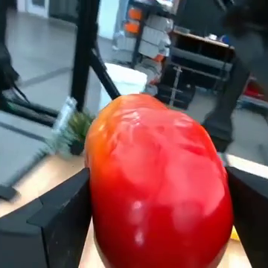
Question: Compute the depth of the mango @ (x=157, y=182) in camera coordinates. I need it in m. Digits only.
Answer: 0.073

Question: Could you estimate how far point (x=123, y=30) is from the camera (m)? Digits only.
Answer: 2.449

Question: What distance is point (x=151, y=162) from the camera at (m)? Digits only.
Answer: 0.078

